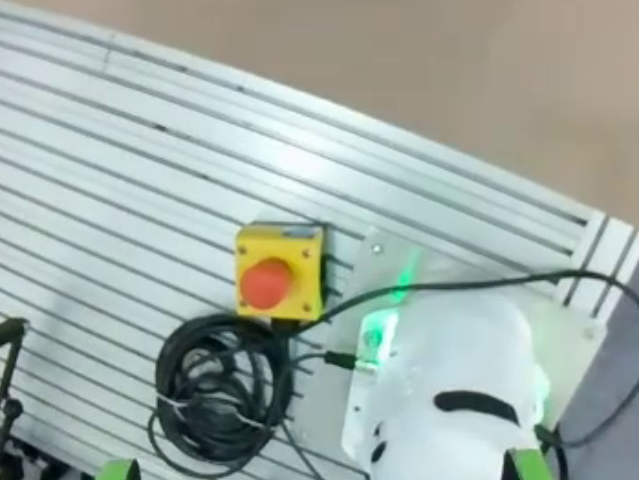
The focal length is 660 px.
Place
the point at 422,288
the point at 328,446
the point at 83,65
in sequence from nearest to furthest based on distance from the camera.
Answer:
the point at 422,288
the point at 83,65
the point at 328,446

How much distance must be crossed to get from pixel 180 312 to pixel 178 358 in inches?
1.90

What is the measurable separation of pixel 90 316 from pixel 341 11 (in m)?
0.434

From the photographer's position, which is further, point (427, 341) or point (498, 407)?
point (427, 341)

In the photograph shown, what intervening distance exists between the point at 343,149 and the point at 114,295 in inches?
11.21

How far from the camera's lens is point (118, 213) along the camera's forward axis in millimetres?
646

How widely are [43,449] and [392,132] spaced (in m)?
0.562

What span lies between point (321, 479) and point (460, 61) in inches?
17.69

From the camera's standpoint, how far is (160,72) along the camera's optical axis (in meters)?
0.600

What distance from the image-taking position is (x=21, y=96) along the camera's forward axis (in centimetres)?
63.2

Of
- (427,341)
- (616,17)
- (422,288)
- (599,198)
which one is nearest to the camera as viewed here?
(616,17)

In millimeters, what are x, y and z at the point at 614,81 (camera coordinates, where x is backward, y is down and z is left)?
(-404, -107, -194)

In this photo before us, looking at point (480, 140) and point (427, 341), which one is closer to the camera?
point (480, 140)

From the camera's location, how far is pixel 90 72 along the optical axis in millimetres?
612

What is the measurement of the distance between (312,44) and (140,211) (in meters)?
0.286

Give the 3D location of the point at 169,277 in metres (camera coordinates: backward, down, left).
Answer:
(-0.653, 0.037, 0.150)

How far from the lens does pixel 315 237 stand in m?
0.569

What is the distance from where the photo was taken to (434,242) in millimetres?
593

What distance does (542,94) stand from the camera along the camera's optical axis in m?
0.416

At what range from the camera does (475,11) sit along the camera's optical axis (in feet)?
1.344

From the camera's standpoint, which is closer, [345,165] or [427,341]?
[427,341]

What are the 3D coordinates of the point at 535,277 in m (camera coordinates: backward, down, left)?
(-0.567, 0.032, -0.191)

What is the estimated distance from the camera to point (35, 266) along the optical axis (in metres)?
0.682
